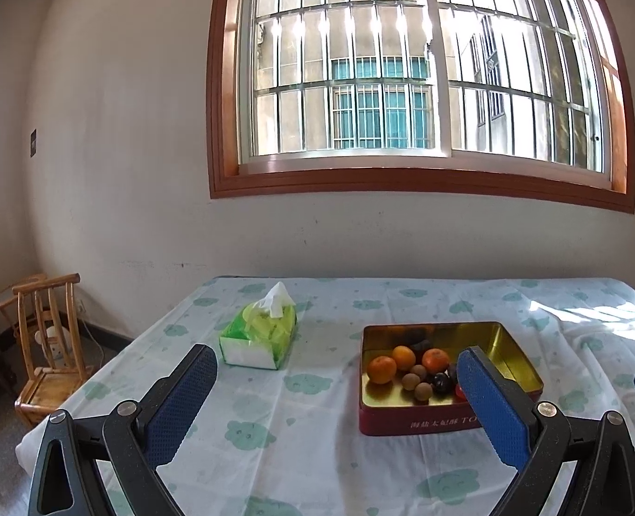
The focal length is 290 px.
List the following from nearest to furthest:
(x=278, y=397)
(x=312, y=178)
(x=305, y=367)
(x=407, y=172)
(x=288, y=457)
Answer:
(x=288, y=457) → (x=278, y=397) → (x=305, y=367) → (x=407, y=172) → (x=312, y=178)

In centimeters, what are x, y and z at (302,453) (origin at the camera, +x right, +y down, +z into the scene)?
(-2.0, 21.8, 26.7)

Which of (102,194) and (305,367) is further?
(102,194)

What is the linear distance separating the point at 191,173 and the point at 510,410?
3.473 ft

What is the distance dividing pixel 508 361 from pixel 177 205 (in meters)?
1.093

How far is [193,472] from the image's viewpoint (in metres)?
0.231

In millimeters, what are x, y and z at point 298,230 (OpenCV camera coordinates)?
(-60, -86, 885)

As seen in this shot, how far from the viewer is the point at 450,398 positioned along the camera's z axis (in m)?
0.323

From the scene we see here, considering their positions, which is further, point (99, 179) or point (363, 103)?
point (99, 179)

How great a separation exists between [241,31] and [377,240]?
953 millimetres

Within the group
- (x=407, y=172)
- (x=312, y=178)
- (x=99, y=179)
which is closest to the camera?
(x=407, y=172)

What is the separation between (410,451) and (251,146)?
103.1cm

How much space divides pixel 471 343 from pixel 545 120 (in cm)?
97.0

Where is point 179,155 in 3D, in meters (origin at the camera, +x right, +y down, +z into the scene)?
(-0.510, -0.372, 0.917)

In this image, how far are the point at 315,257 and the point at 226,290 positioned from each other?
30.6cm

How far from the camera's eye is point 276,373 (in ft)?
1.342

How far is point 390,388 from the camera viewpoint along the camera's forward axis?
14.06 inches

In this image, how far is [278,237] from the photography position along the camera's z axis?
0.909 m

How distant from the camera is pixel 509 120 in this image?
79.4cm

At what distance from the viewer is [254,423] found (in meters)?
0.312

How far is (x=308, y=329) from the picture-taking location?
52.6 cm

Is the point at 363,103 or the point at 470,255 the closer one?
the point at 470,255

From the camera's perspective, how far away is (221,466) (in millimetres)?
244
